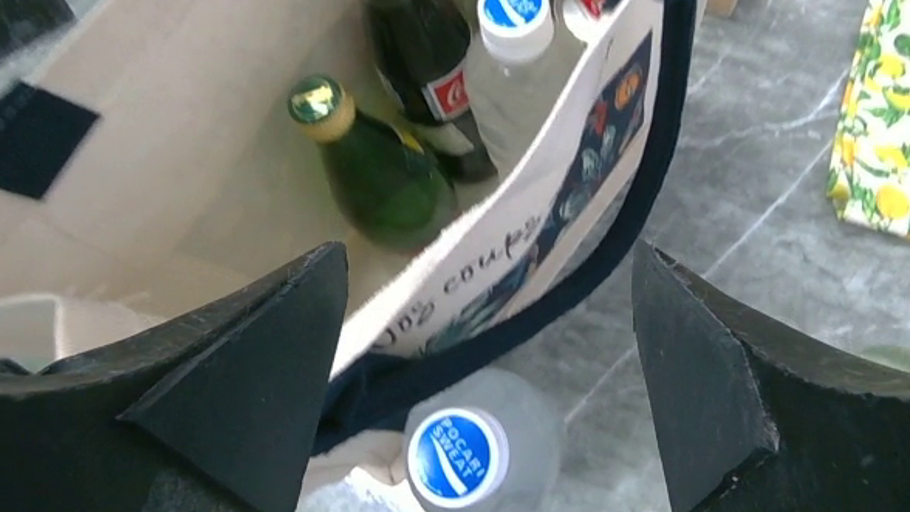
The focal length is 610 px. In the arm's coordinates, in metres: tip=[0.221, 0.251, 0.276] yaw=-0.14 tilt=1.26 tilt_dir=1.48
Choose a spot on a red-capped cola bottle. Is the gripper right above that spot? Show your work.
Red-capped cola bottle: pixel (418, 27)
Where the gripper would land: (567, 360)
Gap right in the image: about -0.052 m
Gap up in the image: about 0.136 m
Image right, in the arm's axes = (cos(yaw), sin(yaw)) = (cos(-0.14), sin(-0.14)) = (0.990, -0.140)
Image up, in the arm's axes = (-sin(yaw), cos(yaw)) = (0.140, 0.990)
Move = gap right * image right + gap up * image up = -0.052 * (0.990, -0.140) + 0.136 * (0.140, 0.990) = (-0.032, 0.142) m
Goal = tip + move = (0.221, 0.251) + (-0.032, 0.142) = (0.189, 0.393) m
Distance to move = sqrt((-0.032)^2 + 0.142^2) = 0.146 m
Lined up (within 0.02 m)? 0.146 >= 0.02, so no
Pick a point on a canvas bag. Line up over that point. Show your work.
Canvas bag: pixel (191, 192)
Where the gripper would land: (567, 360)
Gap right in the image: about -0.168 m
Gap up in the image: about 0.065 m
Image right, in the arm's axes = (cos(yaw), sin(yaw)) = (cos(-0.14), sin(-0.14)) = (0.990, -0.140)
Image up, in the arm's axes = (-sin(yaw), cos(yaw)) = (0.140, 0.990)
Move = gap right * image right + gap up * image up = -0.168 * (0.990, -0.140) + 0.065 * (0.140, 0.990) = (-0.157, 0.088) m
Goal = tip + move = (0.221, 0.251) + (-0.157, 0.088) = (0.064, 0.339) m
Distance to move = sqrt((-0.157)^2 + 0.088^2) = 0.180 m
Already lined up (within 0.02 m)? 0.180 >= 0.02, so no
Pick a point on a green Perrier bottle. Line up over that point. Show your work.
Green Perrier bottle: pixel (390, 189)
Where the gripper would land: (567, 360)
Gap right in the image: about -0.086 m
Gap up in the image: about 0.081 m
Image right, in the arm's axes = (cos(yaw), sin(yaw)) = (cos(-0.14), sin(-0.14)) = (0.990, -0.140)
Image up, in the arm's axes = (-sin(yaw), cos(yaw)) = (0.140, 0.990)
Move = gap right * image right + gap up * image up = -0.086 * (0.990, -0.140) + 0.081 * (0.140, 0.990) = (-0.074, 0.092) m
Goal = tip + move = (0.221, 0.251) + (-0.074, 0.092) = (0.147, 0.343) m
Distance to move = sqrt((-0.074)^2 + 0.092^2) = 0.118 m
Already lined up (within 0.02 m)? 0.118 >= 0.02, so no
